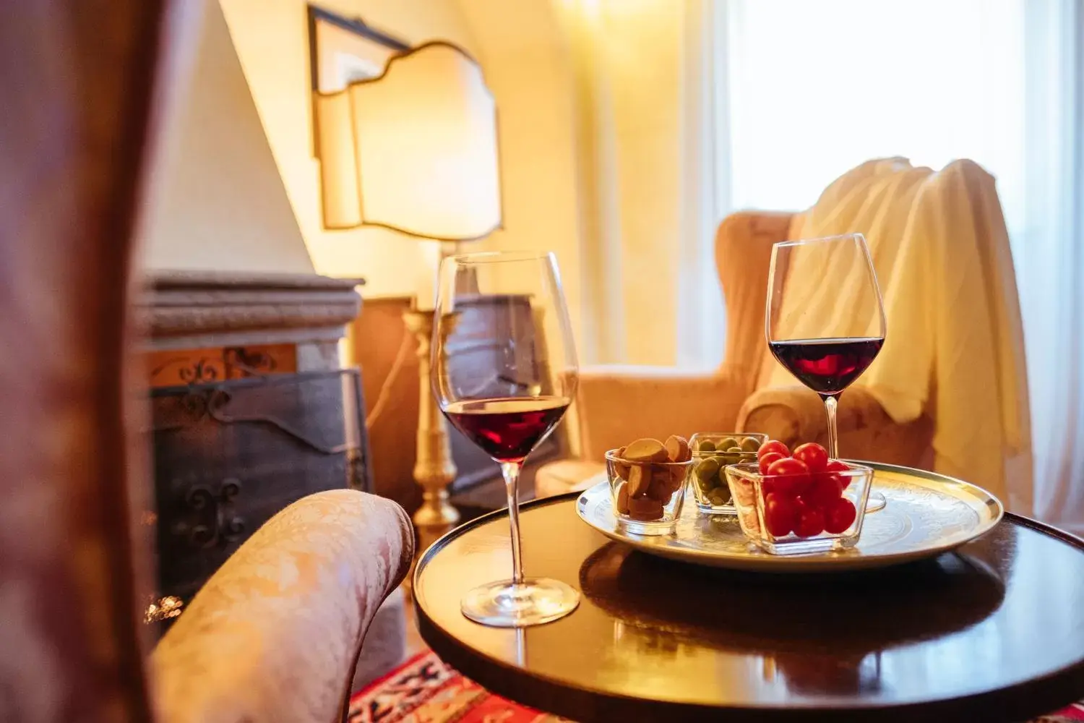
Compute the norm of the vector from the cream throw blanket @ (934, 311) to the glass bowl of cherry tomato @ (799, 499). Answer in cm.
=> 94.4 cm.
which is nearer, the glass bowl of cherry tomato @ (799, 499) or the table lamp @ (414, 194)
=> The glass bowl of cherry tomato.
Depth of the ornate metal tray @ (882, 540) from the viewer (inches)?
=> 28.9 in.
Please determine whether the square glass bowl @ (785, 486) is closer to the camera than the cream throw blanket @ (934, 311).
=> Yes.
